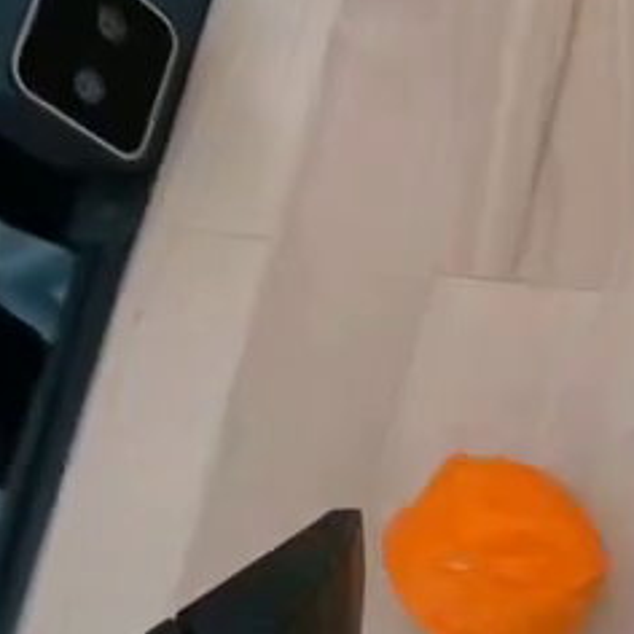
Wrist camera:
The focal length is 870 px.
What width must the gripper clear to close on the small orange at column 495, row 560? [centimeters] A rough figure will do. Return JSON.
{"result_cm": 4}

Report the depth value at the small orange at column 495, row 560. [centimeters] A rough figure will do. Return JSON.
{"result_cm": 16}

